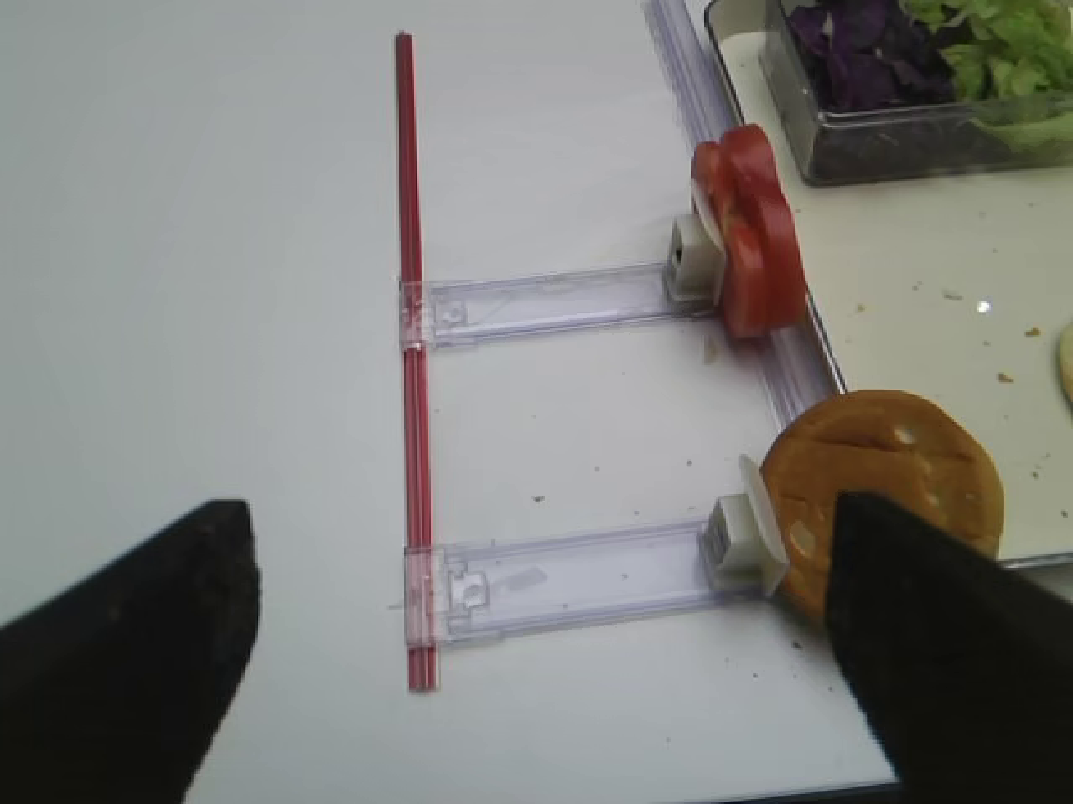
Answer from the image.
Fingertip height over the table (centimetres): 20.9
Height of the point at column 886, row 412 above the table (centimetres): 5.9
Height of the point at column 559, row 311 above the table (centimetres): 0.0
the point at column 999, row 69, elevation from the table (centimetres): 3.0
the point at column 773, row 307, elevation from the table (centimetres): 4.1
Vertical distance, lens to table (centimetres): 32.6
